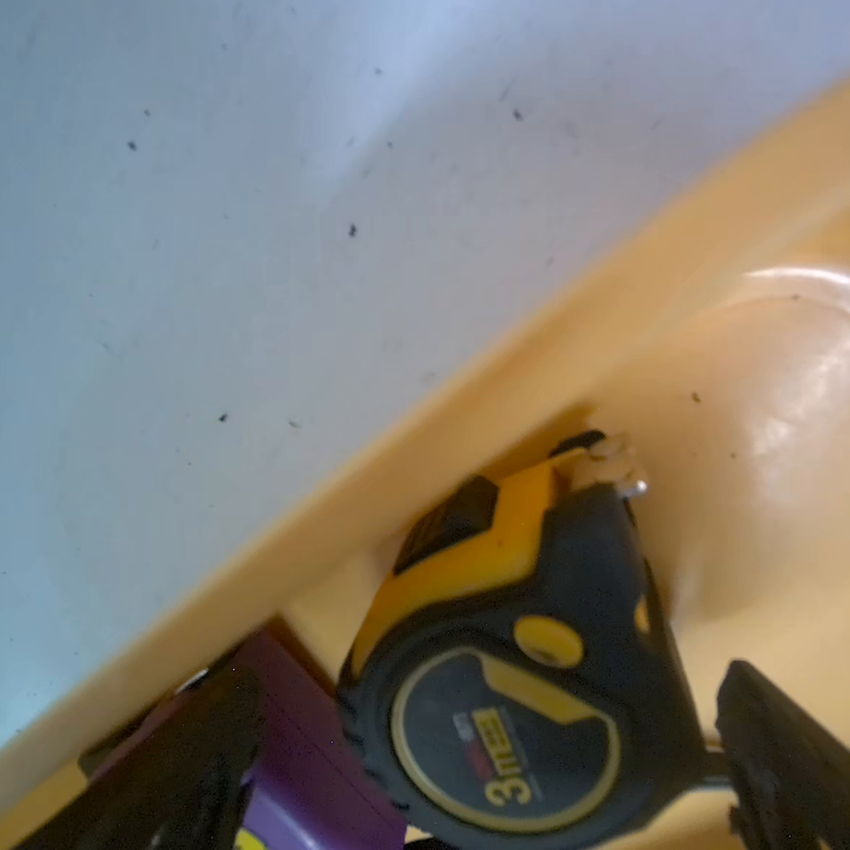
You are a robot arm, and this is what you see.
<question>Check whether the end effector's approach axis comes within 2.3 centimetres of the purple tape measure at (x=315, y=733).</question>
<answer>no</answer>
<question>What is the lateral distance, with direction, from the gripper tips to the yellow-black tape measure at (x=502, y=733)?</question>
<answer>right by 0.2 centimetres</answer>
<question>Looking at this photo, what's the depth of the yellow-black tape measure at (x=502, y=733)?</question>
<answer>8.1 centimetres</answer>
